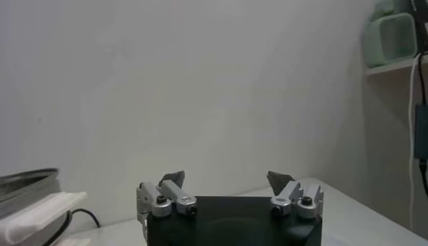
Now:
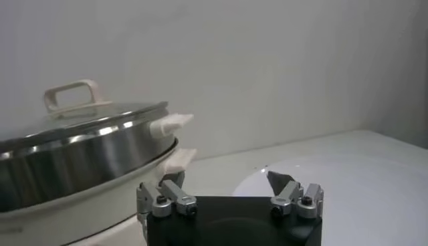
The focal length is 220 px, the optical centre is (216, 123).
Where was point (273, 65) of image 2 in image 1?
[217, 110]
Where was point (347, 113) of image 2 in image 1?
[295, 161]
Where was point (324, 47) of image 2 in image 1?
[269, 93]
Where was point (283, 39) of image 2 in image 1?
[227, 83]
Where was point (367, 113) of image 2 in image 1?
[315, 160]
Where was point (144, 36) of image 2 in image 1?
[71, 74]
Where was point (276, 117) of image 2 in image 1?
[222, 166]
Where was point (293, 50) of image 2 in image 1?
[238, 95]
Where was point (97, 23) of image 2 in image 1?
[10, 57]
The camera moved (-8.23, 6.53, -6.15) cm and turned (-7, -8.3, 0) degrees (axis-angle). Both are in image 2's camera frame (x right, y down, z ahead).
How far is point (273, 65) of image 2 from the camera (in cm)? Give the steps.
Match in image 1: (217, 110)
Lens distortion: small
Without the rotation = (217, 110) rotated by (7, 8.3, 0) degrees = (249, 82)
Parallax in x = 249 - 273 = -24 px
Pixels from centre = 249 - 216 = 33 px
Depth = (focal length * move right - pixels from centre * move ahead) / parallax = (220 * (-8.23) - 33 * (-6.15)) / (-24) = (-1810.6 - (-202.95)) / (-24) = -1607.65 / (-24) = 67.0 cm
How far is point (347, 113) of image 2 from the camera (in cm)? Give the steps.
Match in image 1: (295, 161)
Lens distortion: small
Without the rotation = (295, 161) rotated by (7, 8.3, 0) degrees = (332, 135)
Parallax in y = 135 - 113 = 22 px
Pixels from centre = 135 - 123 = 12 px
Depth = (focal length * move down - pixels from centre * move ahead) / parallax = (220 * 6.53 - 12 * (-6.15)) / 22 = (1436.6 - (-73.8)) / 22 = 1510.4 / 22 = 68.7 cm
